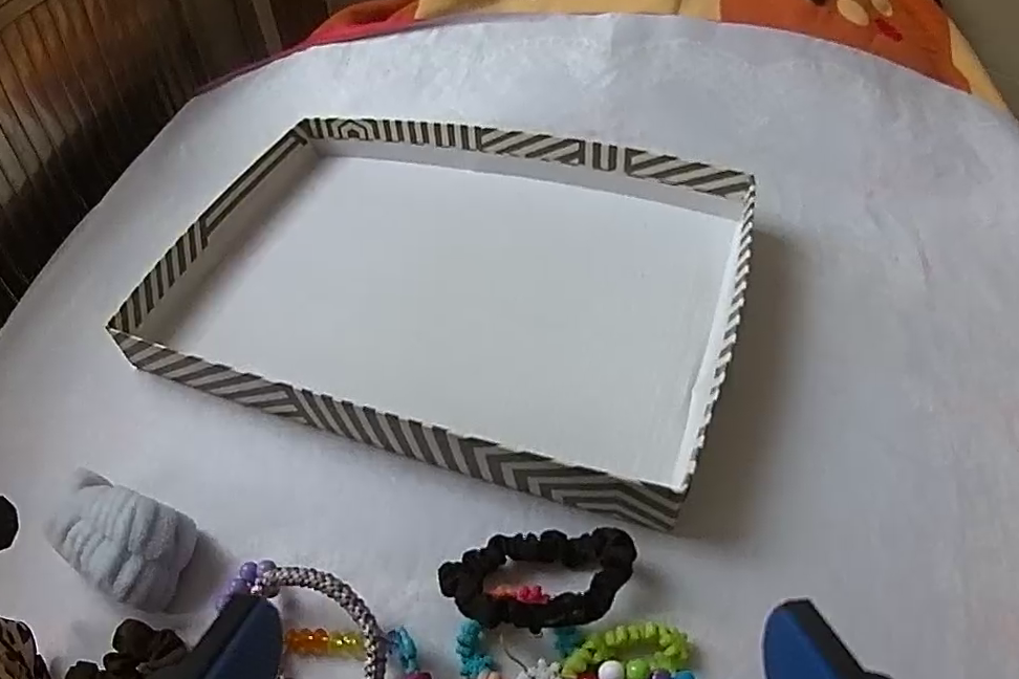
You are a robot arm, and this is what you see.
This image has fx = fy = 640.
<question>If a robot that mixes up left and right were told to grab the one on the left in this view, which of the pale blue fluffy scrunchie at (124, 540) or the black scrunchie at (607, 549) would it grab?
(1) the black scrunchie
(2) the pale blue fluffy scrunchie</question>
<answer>1</answer>
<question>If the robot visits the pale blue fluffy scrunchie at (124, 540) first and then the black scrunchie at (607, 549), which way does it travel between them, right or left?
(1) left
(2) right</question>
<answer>2</answer>
